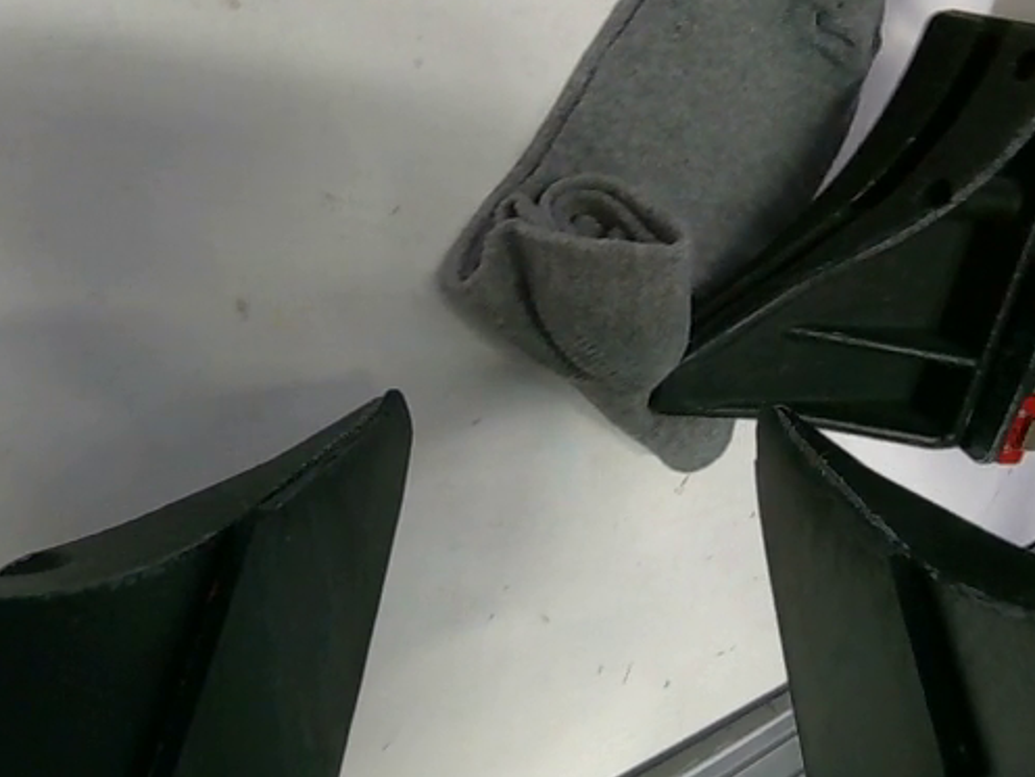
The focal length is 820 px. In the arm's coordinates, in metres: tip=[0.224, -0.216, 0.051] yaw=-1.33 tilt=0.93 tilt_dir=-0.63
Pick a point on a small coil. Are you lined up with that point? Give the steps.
Small coil: pixel (585, 266)
Spot straight below the gripper: (445, 356)
Offset right in the image ≈ 0.016 m
Offset up in the image ≈ 0.023 m
Image right, in the arm's axes = (cos(yaw), sin(yaw)) = (cos(-1.33), sin(-1.33)) = (0.238, -0.971)
Image up, in the arm's axes = (-sin(yaw), cos(yaw)) = (0.971, 0.238)
Move = offset right × image right + offset up × image up = 0.016 × (0.238, -0.971) + 0.023 × (0.971, 0.238) = (0.026, -0.010) m
Target = tip + move = (0.224, -0.216) + (0.026, -0.010) = (0.250, -0.226) m
Distance to move = √(0.026² + (-0.010)²) = 0.028 m
Lined up (within 0.02 m)? 0.028 ≥ 0.02, so no
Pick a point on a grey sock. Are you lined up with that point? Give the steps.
Grey sock: pixel (677, 172)
Spot straight below the gripper: (445, 356)
Offset right in the image ≈ 0.067 m
Offset up in the image ≈ 0.033 m
Image right, in the arm's axes = (cos(yaw), sin(yaw)) = (cos(-1.33), sin(-1.33)) = (0.238, -0.971)
Image up, in the arm's axes = (-sin(yaw), cos(yaw)) = (0.971, 0.238)
Move = offset right × image right + offset up × image up = 0.067 × (0.238, -0.971) + 0.033 × (0.971, 0.238) = (0.048, -0.057) m
Target = tip + move = (0.224, -0.216) + (0.048, -0.057) = (0.272, -0.273) m
Distance to move = √(0.048² + (-0.057)²) = 0.075 m
Lined up (within 0.02 m)? 0.075 ≥ 0.02, so no
